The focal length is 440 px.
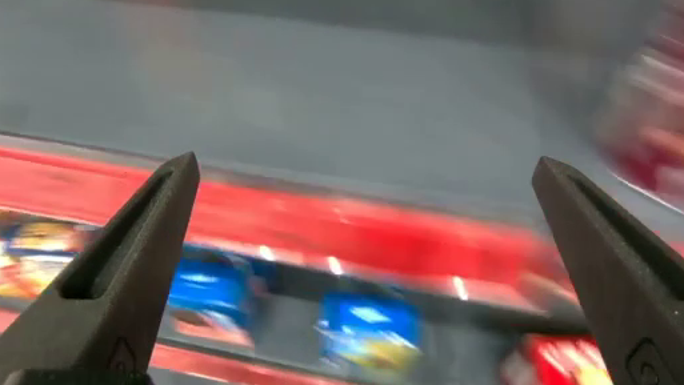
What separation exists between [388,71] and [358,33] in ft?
0.139

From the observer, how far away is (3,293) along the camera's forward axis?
603 millimetres

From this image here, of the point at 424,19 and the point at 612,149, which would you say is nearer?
the point at 612,149

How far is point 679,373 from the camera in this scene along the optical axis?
0.234 feet

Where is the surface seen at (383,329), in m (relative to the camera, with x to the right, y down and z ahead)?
(0.042, 0.138, 0.443)

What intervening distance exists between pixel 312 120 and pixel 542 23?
179 mm

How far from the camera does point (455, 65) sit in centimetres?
27.2

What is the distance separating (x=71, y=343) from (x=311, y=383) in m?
0.516

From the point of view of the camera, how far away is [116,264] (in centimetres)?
8.7

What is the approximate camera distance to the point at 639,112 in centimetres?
19.7

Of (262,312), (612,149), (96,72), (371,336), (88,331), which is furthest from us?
(262,312)

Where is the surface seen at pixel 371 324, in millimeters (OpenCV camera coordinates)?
(30, 134, 446)

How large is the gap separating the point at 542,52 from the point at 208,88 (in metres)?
0.212

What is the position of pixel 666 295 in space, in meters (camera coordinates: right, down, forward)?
(0.059, 0.019, 0.080)

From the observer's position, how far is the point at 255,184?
222 mm

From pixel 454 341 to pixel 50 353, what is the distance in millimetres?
551

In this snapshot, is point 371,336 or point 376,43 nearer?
point 376,43

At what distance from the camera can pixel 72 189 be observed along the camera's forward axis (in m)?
0.238

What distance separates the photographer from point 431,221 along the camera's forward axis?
21.1 centimetres

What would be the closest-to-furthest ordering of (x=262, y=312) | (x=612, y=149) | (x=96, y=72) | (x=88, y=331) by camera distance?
(x=88, y=331) → (x=612, y=149) → (x=96, y=72) → (x=262, y=312)

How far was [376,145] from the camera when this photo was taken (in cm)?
23.5

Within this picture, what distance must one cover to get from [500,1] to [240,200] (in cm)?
23.6

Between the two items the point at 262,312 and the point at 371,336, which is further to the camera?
the point at 262,312
